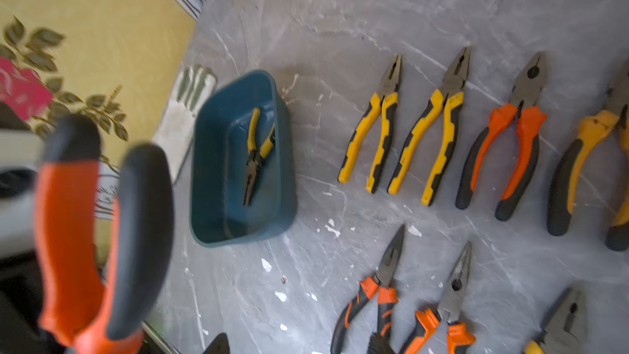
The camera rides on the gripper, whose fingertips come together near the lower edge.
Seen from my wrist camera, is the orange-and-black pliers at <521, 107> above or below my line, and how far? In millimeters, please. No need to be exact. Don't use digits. Sixty-four millimetres up
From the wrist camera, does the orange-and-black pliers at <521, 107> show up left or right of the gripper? Right
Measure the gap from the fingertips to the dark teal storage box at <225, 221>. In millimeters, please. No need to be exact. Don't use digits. Three hundred thirty-nine millimetres
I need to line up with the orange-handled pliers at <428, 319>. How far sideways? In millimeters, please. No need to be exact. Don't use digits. One hundred thirty-three millimetres right
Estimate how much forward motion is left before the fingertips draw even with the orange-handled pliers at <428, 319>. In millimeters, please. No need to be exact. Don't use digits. One hundred nine millimetres
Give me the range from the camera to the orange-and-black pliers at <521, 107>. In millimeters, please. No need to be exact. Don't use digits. Two hundred forty-two millimetres
